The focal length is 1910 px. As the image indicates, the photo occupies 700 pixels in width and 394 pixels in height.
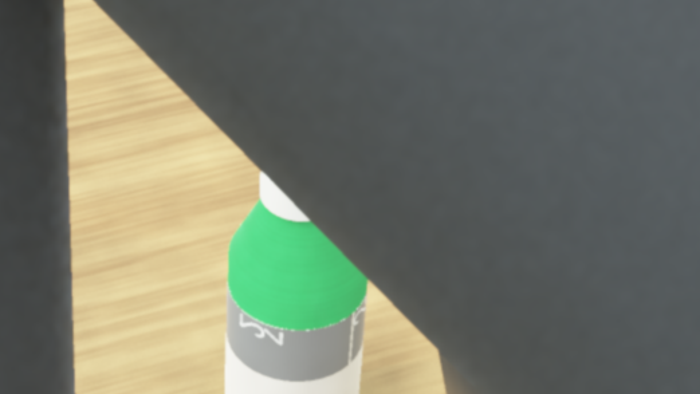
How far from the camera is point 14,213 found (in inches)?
10.33

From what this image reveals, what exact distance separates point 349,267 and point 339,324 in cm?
2.3

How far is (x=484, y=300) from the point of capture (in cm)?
24.0

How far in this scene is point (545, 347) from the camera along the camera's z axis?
24.4cm

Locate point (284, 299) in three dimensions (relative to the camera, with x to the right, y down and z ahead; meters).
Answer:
(-0.023, 0.036, 0.675)

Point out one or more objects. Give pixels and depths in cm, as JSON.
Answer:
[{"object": "bottle", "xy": [291, 343], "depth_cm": 68.8}]

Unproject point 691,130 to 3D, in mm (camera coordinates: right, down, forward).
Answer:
(40, -8, 225)

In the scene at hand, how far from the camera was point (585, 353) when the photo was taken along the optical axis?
0.795 ft

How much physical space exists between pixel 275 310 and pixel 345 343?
3.4 centimetres

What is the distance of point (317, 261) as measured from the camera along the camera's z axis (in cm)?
67.2

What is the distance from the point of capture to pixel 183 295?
811 mm

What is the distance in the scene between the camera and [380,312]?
2.658ft

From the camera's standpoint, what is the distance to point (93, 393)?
0.766 meters
